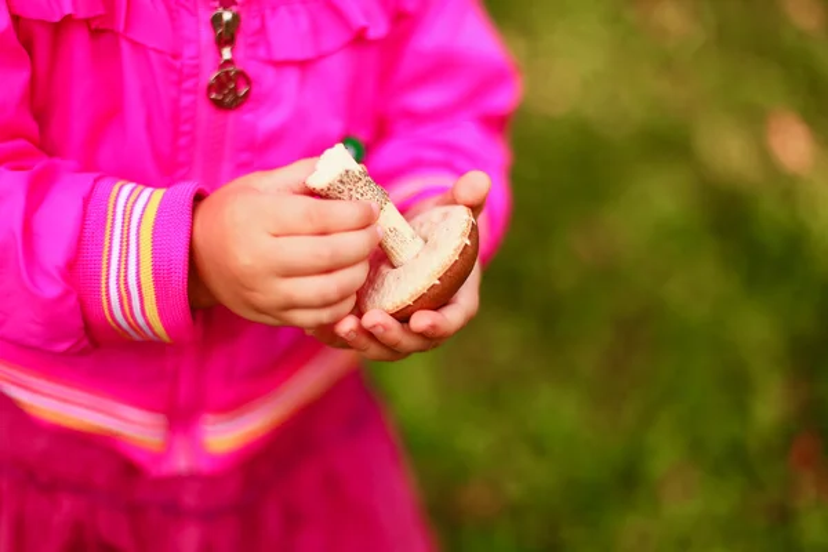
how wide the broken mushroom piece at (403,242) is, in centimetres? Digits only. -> 5.2
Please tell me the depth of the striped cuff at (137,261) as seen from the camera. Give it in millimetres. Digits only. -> 584
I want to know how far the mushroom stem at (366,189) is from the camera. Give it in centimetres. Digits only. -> 57.9
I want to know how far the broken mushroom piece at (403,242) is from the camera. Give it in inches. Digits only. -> 23.3
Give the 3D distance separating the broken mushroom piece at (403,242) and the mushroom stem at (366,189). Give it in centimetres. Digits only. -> 2.7
